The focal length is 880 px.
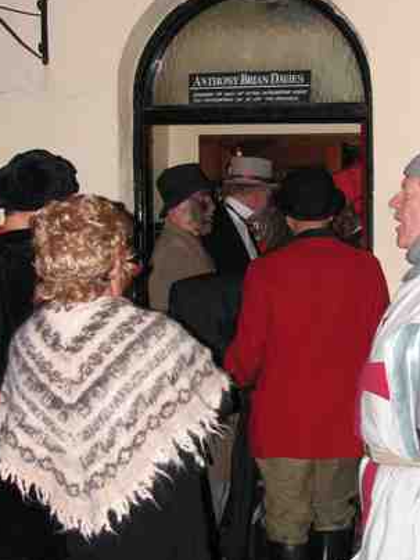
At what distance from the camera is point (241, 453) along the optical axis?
13.8ft

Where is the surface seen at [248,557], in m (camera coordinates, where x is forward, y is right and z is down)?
(4.19, 0.19, 1.32)

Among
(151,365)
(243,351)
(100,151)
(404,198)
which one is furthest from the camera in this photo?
(100,151)

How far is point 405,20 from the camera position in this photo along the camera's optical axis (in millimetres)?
4165

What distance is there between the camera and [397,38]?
4.19 metres

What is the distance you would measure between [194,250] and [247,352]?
2.52 feet

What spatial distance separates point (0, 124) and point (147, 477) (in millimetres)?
2936

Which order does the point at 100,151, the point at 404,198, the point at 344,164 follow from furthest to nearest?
the point at 344,164
the point at 100,151
the point at 404,198

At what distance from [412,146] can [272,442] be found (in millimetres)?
1568

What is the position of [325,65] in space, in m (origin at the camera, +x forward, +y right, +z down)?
(4.69, 0.62, -1.15)

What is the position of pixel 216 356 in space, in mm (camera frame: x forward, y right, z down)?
(4043, 34, 352)

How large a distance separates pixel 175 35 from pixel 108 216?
8.64ft

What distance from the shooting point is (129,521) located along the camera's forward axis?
257 centimetres

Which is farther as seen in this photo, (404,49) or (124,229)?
(404,49)

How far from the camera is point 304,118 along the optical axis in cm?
468

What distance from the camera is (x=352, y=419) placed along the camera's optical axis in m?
3.86

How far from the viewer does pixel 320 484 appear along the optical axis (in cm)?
397

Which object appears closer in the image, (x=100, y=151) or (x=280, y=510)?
(x=280, y=510)

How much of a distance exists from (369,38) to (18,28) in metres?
1.92

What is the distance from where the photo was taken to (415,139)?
165 inches

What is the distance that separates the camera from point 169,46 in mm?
4971

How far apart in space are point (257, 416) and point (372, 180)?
1.32 meters

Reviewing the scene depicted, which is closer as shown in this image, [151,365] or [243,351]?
[151,365]
